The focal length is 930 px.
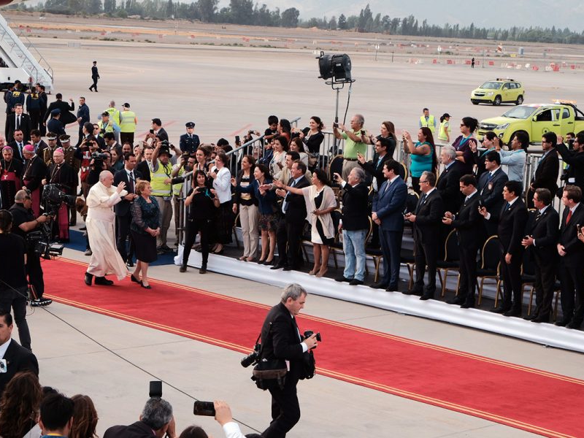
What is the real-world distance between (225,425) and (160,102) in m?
38.1

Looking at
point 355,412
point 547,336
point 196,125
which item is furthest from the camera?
point 196,125

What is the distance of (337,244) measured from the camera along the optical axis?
1500 centimetres

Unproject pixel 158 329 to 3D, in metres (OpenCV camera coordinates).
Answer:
(-1.80, 1.49, 12.54)

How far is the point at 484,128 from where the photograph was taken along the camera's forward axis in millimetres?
32521

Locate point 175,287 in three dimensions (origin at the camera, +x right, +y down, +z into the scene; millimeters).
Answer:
(-1870, 1096, 14942)

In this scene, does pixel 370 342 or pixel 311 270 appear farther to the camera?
pixel 311 270

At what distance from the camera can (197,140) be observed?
70.5 feet

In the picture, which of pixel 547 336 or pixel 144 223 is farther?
pixel 144 223

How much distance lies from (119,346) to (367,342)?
321 centimetres

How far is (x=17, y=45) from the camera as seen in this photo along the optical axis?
4615 cm

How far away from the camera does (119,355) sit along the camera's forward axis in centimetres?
1129

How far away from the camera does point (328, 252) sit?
14.9 meters

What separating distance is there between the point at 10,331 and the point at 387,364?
5035mm

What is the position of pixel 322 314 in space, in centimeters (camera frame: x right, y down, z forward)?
(44, 140, 1353)

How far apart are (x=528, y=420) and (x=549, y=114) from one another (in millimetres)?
24618

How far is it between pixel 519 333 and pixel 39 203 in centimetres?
981

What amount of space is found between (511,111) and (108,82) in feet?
92.1

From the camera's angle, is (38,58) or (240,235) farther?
(38,58)

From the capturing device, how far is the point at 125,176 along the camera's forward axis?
16.1 meters

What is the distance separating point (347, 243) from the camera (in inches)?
560

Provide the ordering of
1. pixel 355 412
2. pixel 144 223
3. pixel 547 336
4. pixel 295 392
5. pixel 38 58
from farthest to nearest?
pixel 38 58
pixel 144 223
pixel 547 336
pixel 355 412
pixel 295 392

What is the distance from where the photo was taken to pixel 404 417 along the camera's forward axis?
9571 mm
